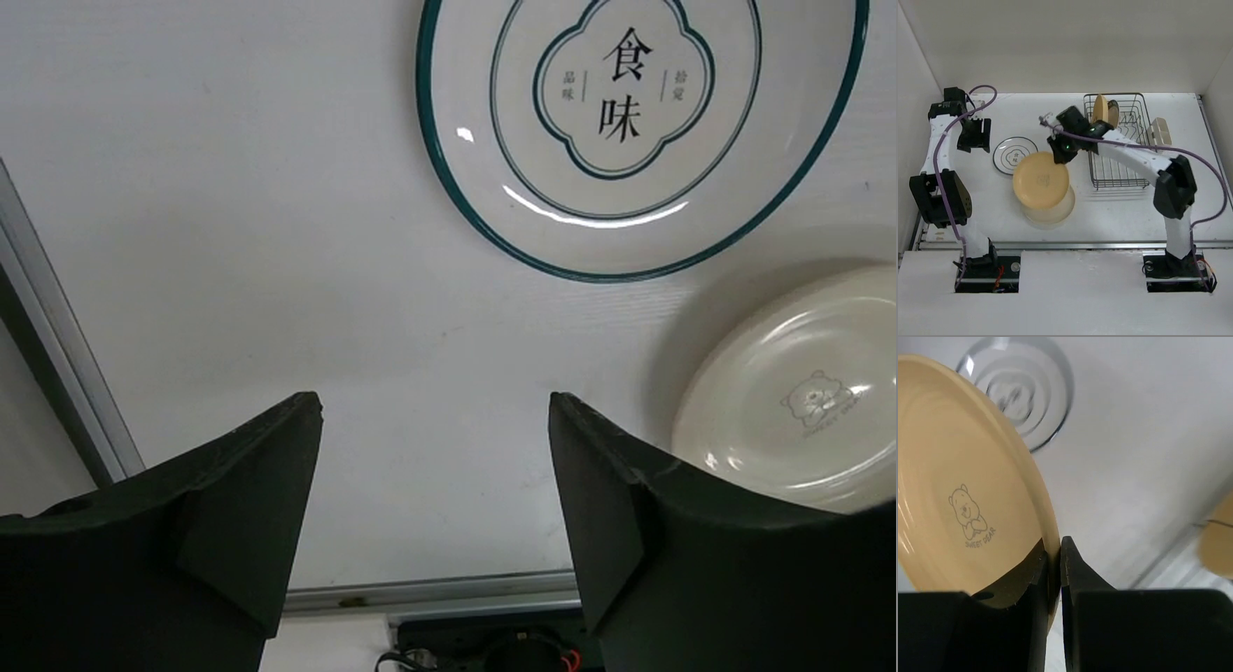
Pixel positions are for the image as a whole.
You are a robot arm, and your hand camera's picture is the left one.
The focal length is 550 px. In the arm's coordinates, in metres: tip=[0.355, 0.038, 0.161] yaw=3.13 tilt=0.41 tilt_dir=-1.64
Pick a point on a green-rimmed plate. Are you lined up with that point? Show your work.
Green-rimmed plate: pixel (637, 133)
Going straight down, the gripper lands at: (432, 245)
Offset right in the image ≈ 0.095 m
Offset up in the image ≈ 0.054 m
Image right, in the arm's axes = (cos(yaw), sin(yaw)) = (cos(3.13), sin(3.13)) = (-1.000, 0.012)
Image up, in the arm's axes = (-sin(yaw), cos(yaw)) = (-0.012, -1.000)
Move = offset right · image right + offset up · image up = 0.095 · (-1.000, 0.012) + 0.054 · (-0.012, -1.000) = (-0.096, -0.053) m
Target = tip + move = (0.355, 0.038) + (-0.096, -0.053) = (0.259, -0.015) m
Length of the move = √((-0.096)² + (-0.053)²) = 0.110 m
Lined up (within 0.02 m)? 0.110 ≥ 0.02, so no
